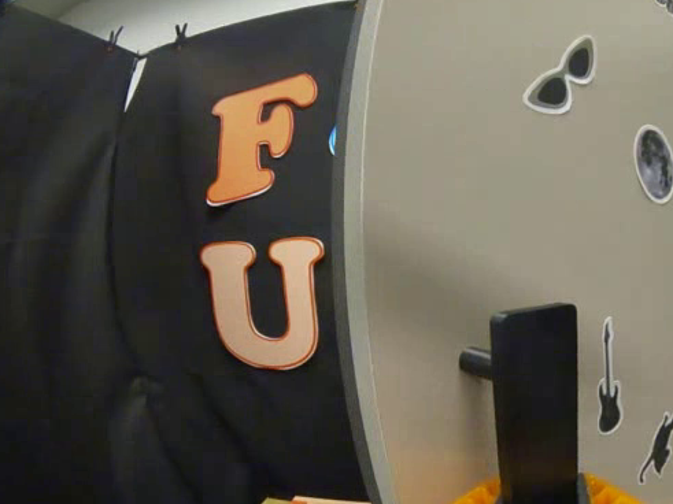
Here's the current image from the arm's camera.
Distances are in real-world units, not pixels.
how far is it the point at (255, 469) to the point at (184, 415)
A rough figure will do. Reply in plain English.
Approximately 22 cm.
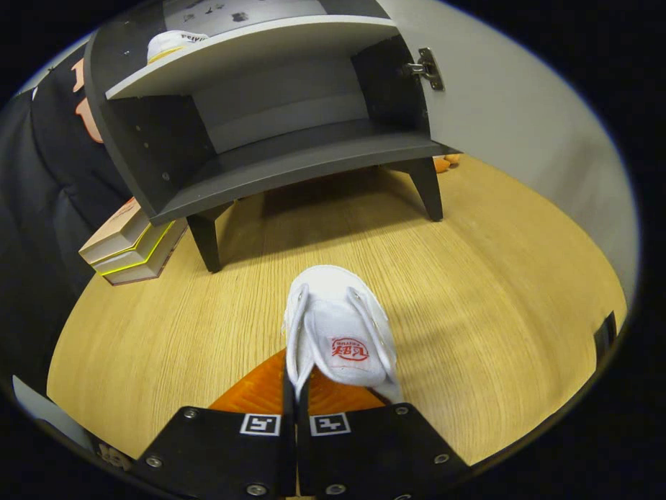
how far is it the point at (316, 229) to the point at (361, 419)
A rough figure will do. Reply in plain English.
Approximately 26 cm.
